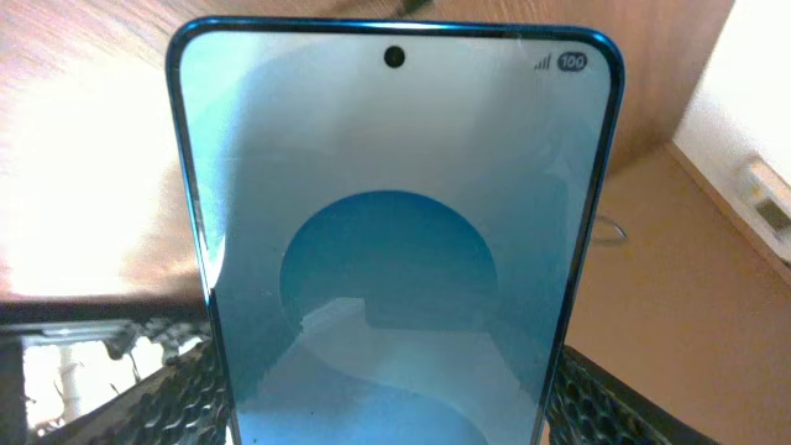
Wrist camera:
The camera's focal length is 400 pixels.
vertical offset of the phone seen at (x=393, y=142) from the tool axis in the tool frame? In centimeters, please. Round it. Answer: Up: 5 cm
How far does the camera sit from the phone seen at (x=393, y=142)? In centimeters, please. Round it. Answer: 7 cm
